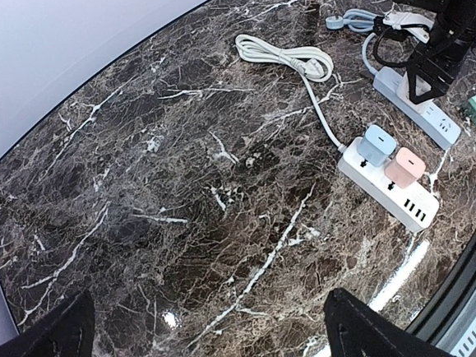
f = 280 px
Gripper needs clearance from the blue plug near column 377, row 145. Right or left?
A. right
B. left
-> B
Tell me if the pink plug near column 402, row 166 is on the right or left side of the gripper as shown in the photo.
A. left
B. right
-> B
